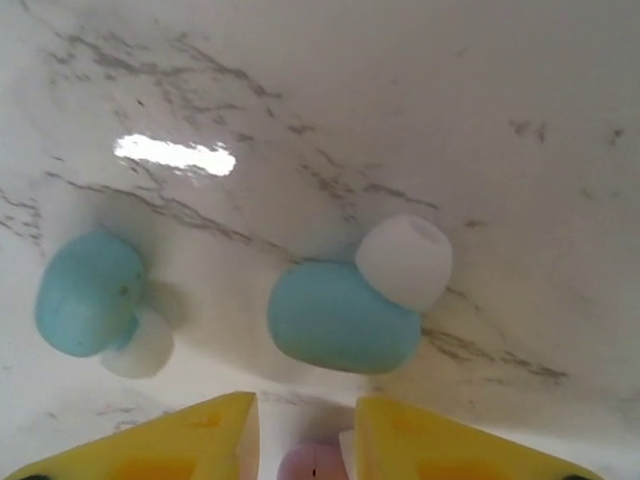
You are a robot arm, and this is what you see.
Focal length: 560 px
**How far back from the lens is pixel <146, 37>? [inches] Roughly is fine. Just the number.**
3

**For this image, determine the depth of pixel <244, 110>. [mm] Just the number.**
72

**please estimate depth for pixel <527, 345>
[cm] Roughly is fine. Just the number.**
8

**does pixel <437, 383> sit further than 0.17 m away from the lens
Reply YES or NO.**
NO.

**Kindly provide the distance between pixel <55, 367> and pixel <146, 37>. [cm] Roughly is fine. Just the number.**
8

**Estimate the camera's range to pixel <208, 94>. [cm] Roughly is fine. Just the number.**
7

